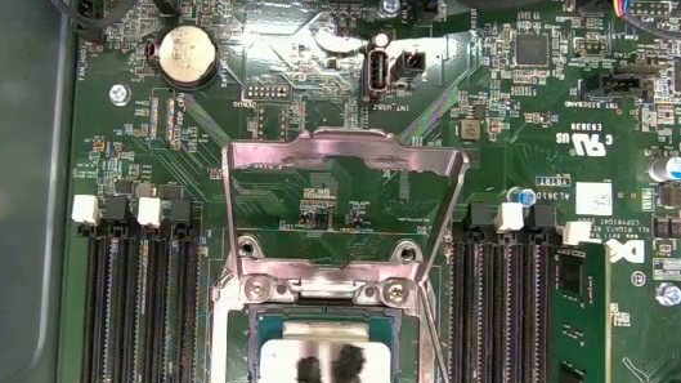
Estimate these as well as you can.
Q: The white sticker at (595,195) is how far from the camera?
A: Around 18.1 cm
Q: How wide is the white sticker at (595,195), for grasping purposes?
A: Around 1.3 cm
